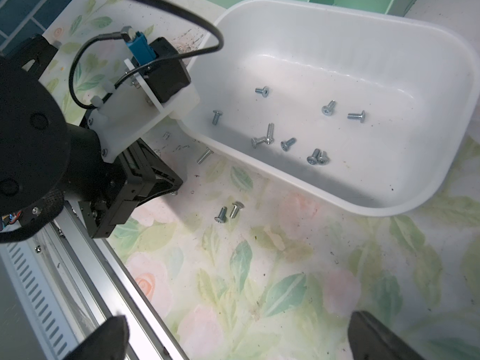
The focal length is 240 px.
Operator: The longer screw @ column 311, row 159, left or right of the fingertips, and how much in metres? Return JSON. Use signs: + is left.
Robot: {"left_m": -0.084}
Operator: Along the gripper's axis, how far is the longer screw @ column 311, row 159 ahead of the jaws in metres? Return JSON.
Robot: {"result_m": 0.176}
